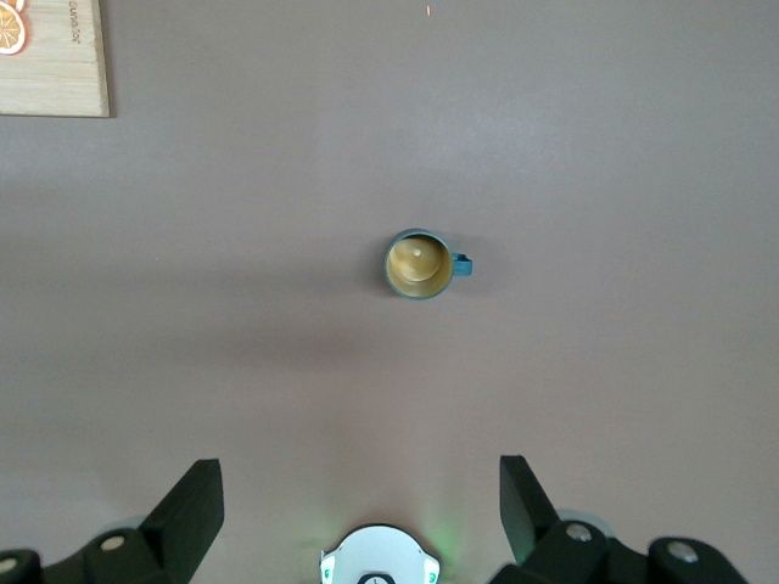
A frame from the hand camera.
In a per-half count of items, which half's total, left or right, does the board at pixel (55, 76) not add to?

right

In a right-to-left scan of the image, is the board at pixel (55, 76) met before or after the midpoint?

after

